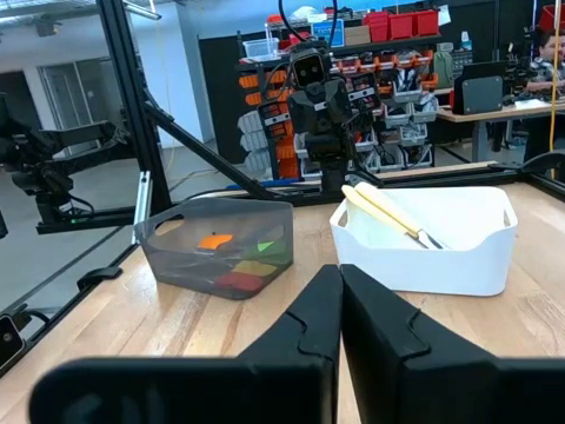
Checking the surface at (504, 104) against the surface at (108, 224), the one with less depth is the surface at (108, 224).
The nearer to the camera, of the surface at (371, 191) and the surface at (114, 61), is the surface at (371, 191).
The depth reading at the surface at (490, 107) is one hundred ninety-nine centimetres.
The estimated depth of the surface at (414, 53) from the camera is two hundred two centimetres.
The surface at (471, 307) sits thirty-eight centimetres from the camera.
